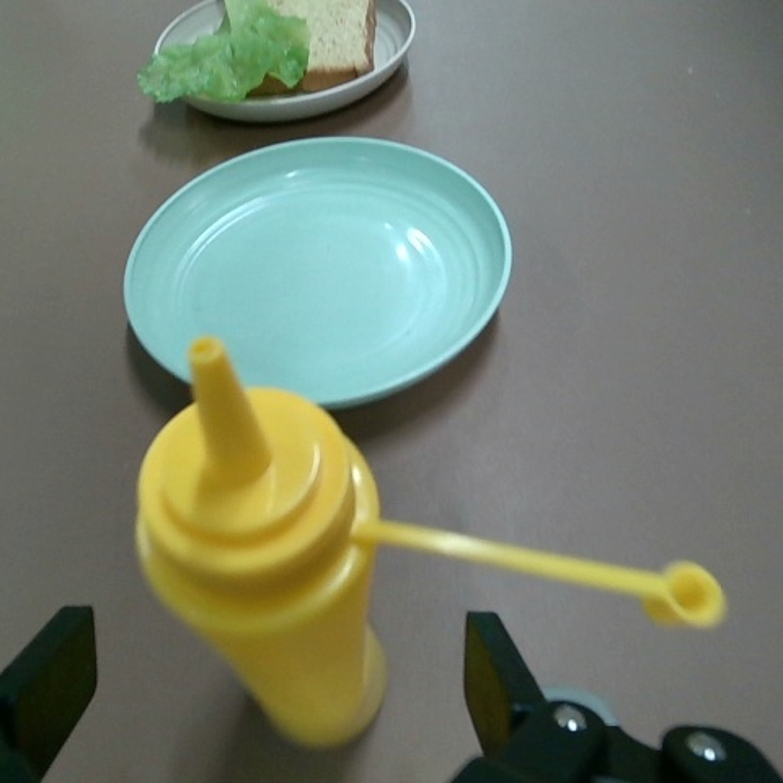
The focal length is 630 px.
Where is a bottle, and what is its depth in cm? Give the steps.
Position in the image: (255, 490)
Opposite edges: (184, 621), (362, 460)
Span in pixels = √((362 − 184)² + (621 − 460)²) = 240 px
Actual span ≈ 4.4 cm
Distance from the camera = focal length × actual span ÷ span in pixels = 630 × 4.4 ÷ 240 = 11.6 cm
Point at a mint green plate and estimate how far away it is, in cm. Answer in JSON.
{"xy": [346, 261], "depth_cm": 34.9}
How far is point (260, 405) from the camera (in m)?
0.118
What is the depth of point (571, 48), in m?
0.472
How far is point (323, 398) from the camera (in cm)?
27.0
